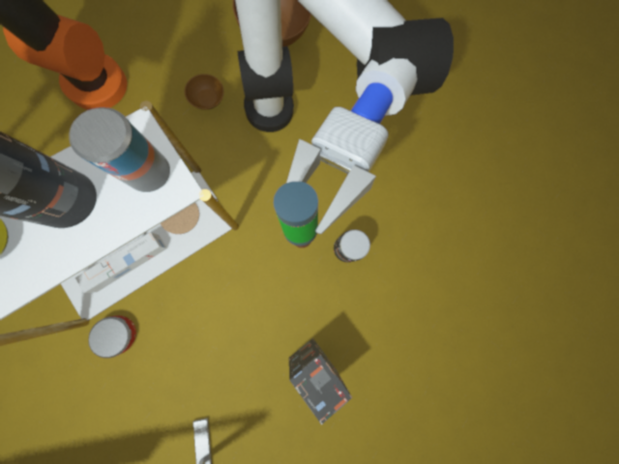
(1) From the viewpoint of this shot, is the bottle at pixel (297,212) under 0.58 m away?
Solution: yes
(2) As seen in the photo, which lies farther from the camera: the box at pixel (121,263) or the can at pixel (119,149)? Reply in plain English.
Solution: The box is more distant.
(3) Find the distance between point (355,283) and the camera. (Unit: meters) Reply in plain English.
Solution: It's 0.717 m away.
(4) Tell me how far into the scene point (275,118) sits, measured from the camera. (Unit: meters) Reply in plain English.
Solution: It's roughly 0.732 m from the lens.
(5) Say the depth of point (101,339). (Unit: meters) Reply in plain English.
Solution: Roughly 0.619 m.
